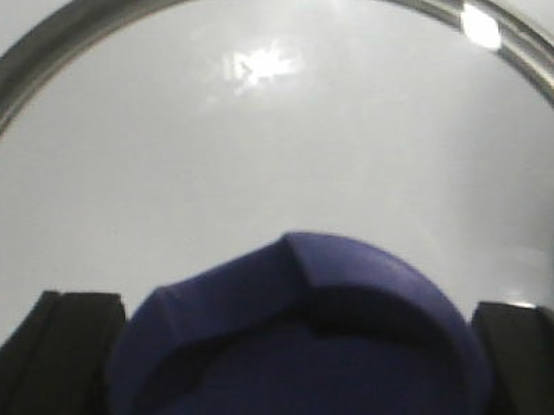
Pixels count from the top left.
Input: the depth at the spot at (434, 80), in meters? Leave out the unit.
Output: 0.327
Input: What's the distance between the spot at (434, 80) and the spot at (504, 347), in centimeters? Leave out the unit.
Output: 25.0
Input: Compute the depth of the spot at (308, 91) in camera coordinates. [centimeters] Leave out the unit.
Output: 33.4
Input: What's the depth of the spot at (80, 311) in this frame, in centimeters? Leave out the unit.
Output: 9.9
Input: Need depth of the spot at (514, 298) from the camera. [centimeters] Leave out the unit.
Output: 31.3
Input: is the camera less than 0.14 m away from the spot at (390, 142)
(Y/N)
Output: N
